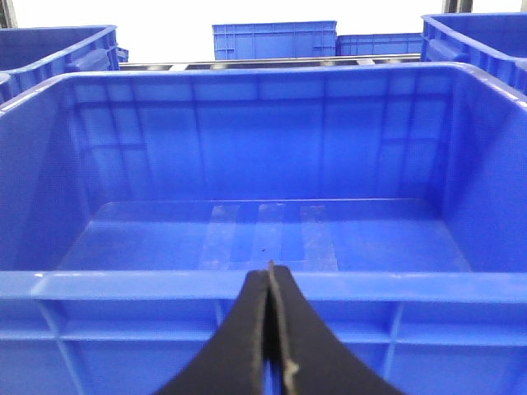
Should the end effector go left or right so it's aligned with the box at (x=124, y=284)? left
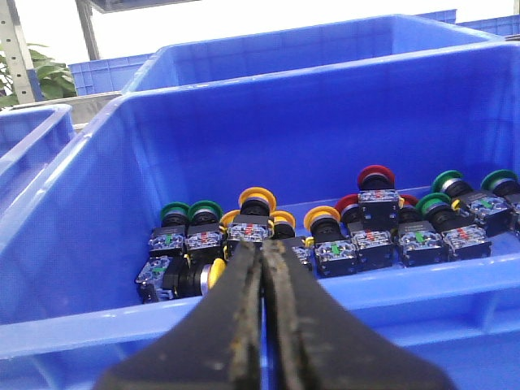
Should the end effector go left or right so it's aligned with the parts crate at (x=74, y=329)? left
